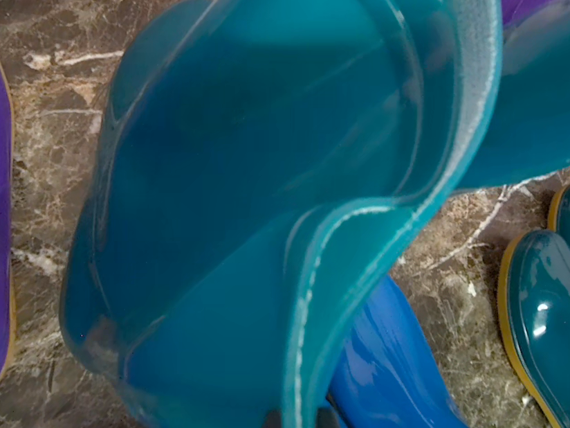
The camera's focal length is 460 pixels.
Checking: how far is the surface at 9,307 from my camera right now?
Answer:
That's 266 mm.
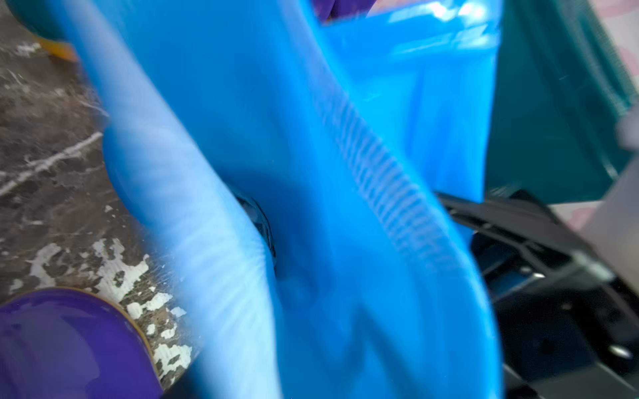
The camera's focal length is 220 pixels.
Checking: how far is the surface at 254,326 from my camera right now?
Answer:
That's 57 mm.
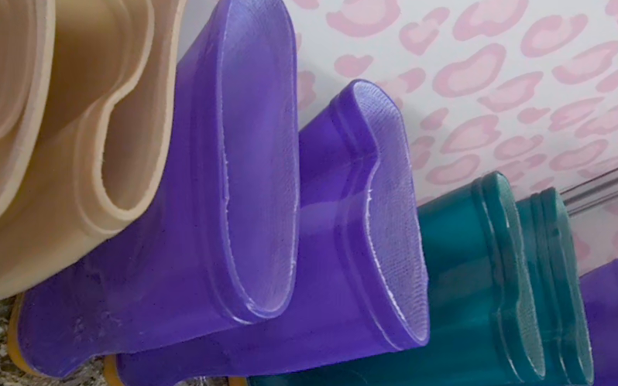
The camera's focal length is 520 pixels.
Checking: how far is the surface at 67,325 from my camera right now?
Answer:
That's 301 mm.
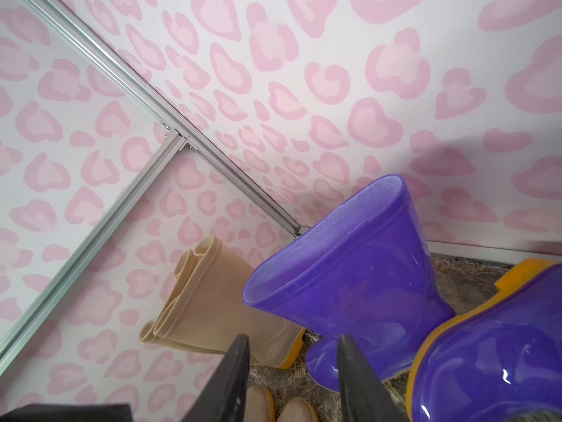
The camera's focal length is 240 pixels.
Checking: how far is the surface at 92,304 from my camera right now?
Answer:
That's 487 mm.
